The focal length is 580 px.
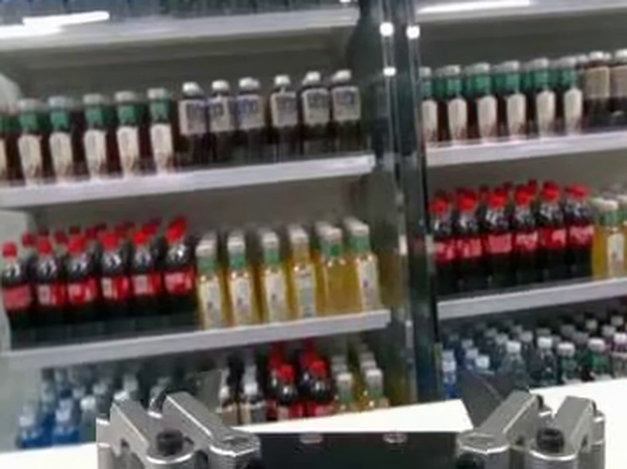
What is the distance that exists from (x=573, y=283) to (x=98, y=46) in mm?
1238

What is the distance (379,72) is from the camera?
123.2 cm

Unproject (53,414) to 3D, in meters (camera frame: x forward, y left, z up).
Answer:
(1.333, 0.611, -0.422)

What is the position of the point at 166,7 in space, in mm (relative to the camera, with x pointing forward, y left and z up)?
(1320, 337, 520)

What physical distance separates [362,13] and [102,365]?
1094mm

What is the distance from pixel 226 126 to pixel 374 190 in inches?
14.71

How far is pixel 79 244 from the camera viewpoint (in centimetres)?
129.6

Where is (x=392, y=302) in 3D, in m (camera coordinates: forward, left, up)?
(1.316, -0.179, -0.155)

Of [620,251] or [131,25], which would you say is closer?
[131,25]

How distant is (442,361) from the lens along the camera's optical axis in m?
1.40

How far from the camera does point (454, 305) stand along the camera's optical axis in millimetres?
1335

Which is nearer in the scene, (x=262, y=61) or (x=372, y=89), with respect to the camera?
(x=372, y=89)

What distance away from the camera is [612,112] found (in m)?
1.44

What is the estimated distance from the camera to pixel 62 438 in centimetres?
125.4

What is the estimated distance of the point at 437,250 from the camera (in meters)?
1.36

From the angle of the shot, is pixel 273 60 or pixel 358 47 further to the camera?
pixel 273 60

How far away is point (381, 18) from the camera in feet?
3.90

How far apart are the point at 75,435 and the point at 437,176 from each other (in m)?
1.13

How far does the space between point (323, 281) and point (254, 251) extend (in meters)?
0.18

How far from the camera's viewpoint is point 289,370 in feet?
4.40

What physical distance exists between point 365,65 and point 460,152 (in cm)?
29.5
